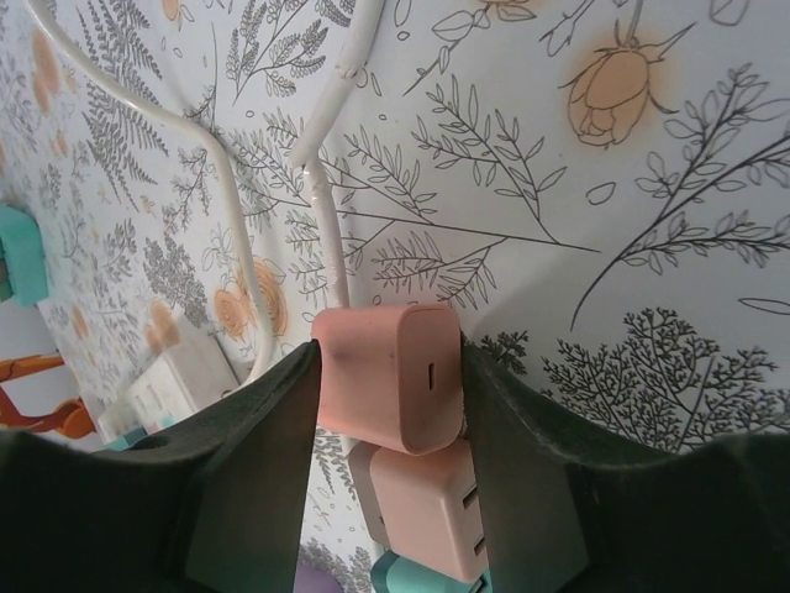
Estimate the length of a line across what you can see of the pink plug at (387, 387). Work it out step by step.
Physical span ≈ 4.1 cm
Opposite edges: (385, 307), (390, 449)
Span in the image = sqrt((390 - 385)^2 + (449 - 307)^2) = 142 px
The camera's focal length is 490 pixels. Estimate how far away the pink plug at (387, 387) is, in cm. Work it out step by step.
Depth = focal length * physical span / span in the image = 490 * 4.1 / 142 = 14.1 cm
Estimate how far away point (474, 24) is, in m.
0.114
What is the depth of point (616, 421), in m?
0.124
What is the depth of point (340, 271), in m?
0.168
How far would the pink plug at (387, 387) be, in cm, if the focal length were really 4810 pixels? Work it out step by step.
Depth = focal length * physical span / span in the image = 4810 * 4.1 / 142 = 138.9 cm
